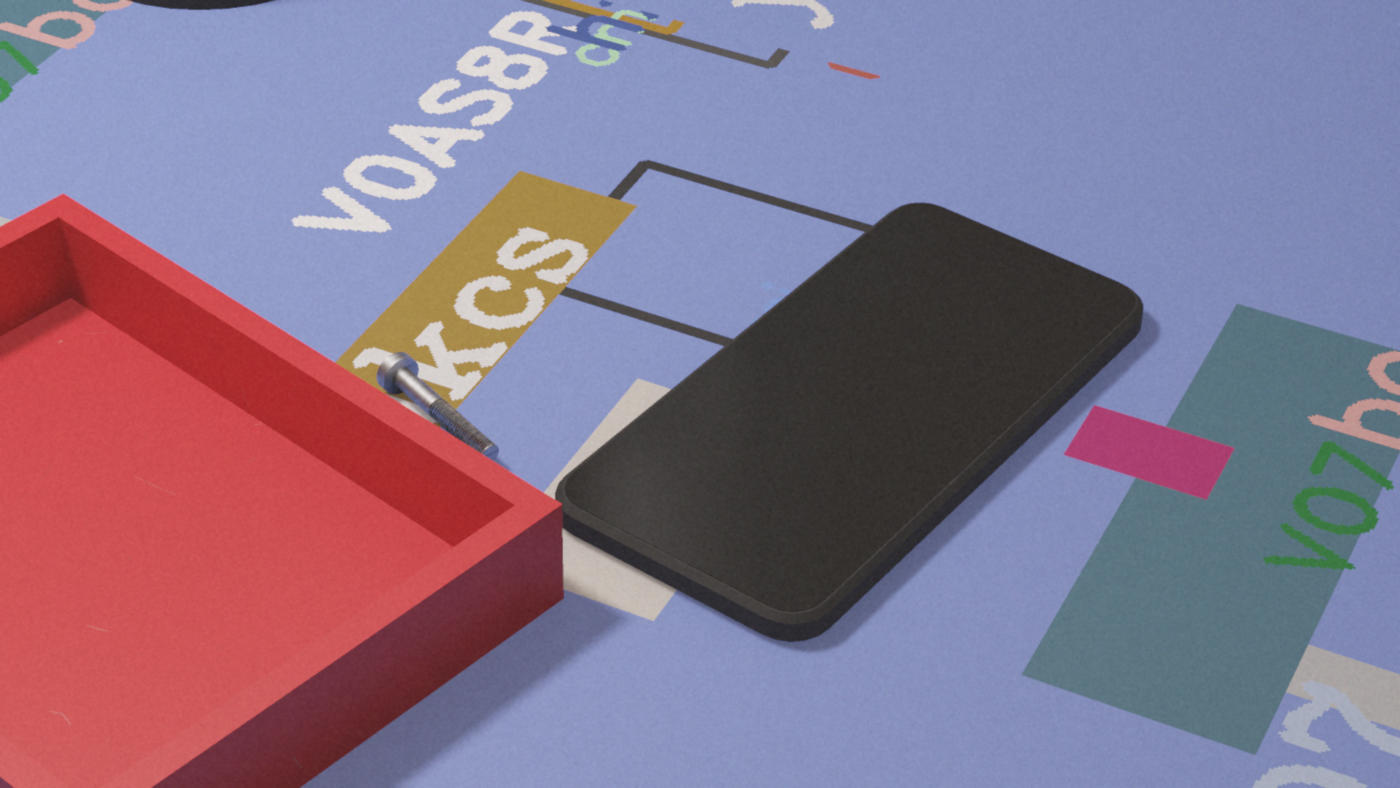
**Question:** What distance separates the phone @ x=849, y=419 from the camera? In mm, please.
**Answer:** About 643mm

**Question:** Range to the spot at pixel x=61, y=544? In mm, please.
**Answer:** About 615mm

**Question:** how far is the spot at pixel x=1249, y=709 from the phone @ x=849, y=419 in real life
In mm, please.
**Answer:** About 113mm

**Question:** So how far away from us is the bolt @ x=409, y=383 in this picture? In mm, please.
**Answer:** About 653mm

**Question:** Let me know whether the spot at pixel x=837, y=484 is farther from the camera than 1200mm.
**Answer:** Nope

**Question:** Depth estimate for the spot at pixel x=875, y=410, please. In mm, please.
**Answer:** About 646mm

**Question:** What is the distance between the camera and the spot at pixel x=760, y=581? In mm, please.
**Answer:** About 601mm

